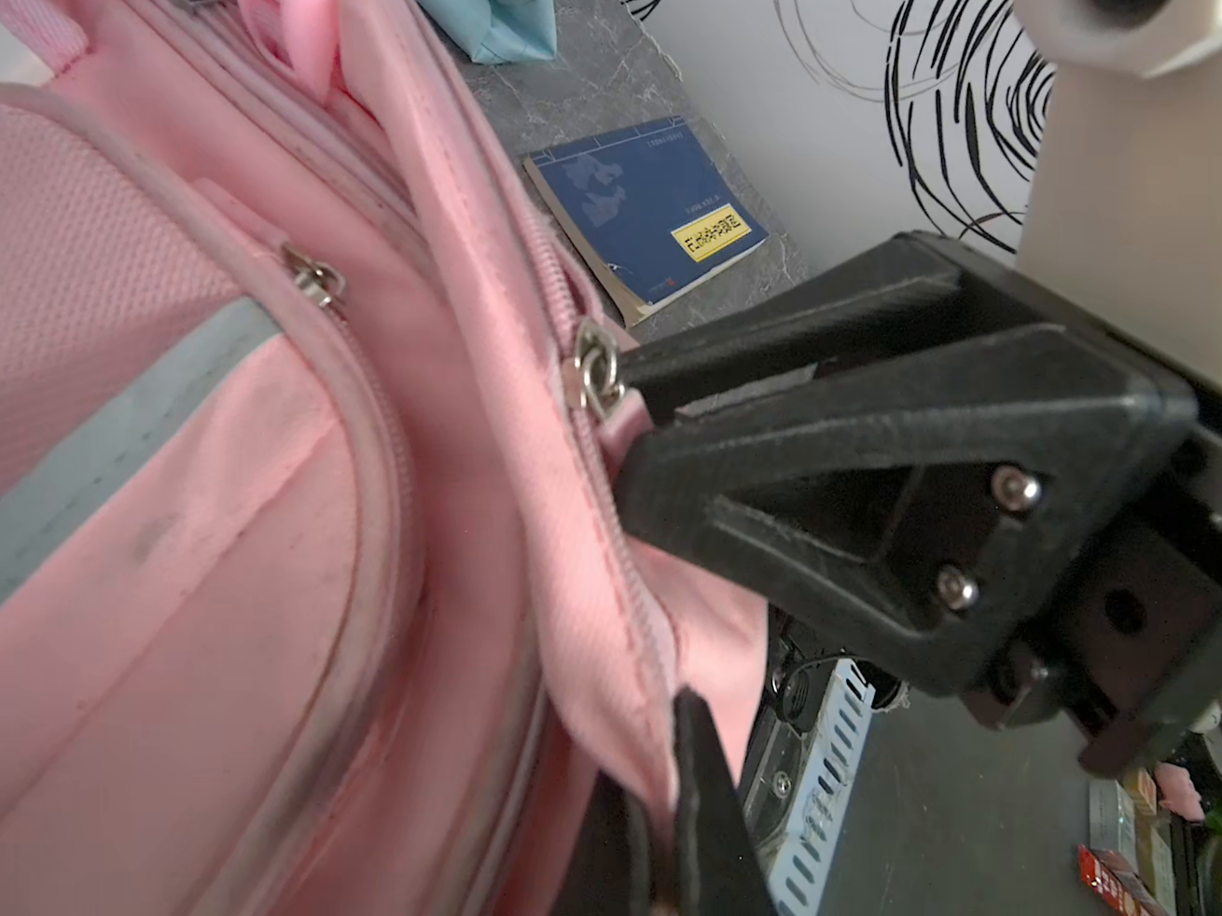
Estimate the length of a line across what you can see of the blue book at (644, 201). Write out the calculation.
Real size ≈ 13.2 cm
Opposite edges: (601, 135), (698, 284)
Apparent size = √((698 - 601)² + (284 - 135)²) = 178 px
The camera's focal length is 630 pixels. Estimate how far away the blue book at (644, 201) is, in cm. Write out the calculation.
Depth = focal length · real size / apparent size = 630 · 13.2 / 178 = 46.7 cm
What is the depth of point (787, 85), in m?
0.60
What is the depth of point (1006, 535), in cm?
10.6
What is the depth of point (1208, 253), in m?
0.10
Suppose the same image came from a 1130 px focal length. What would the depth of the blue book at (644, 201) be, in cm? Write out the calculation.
Depth = focal length · real size / apparent size = 1130 · 13.2 / 178 = 83.8 cm
